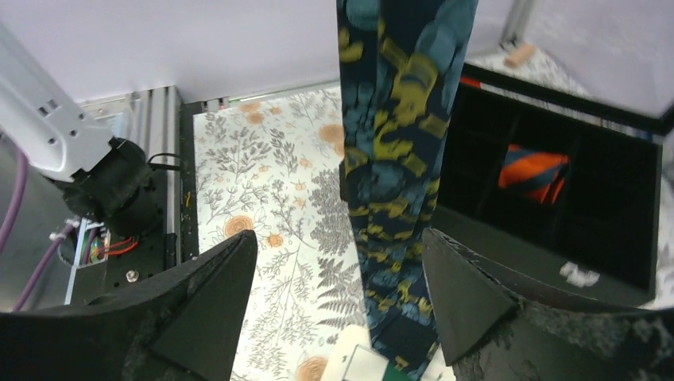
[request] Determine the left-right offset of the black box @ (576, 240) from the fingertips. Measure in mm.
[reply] right: 290 millimeters
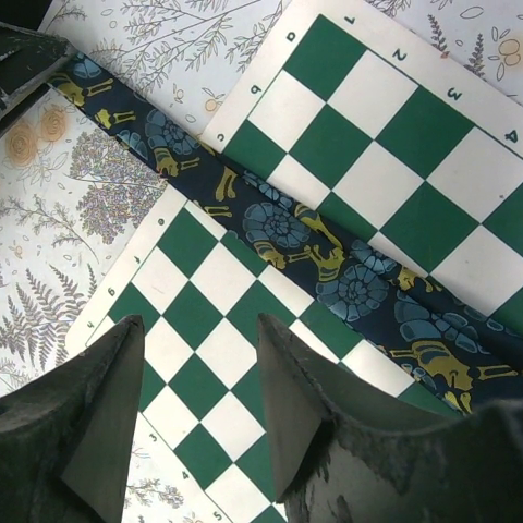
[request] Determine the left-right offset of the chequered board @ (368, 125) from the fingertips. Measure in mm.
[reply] right: 98 millimeters
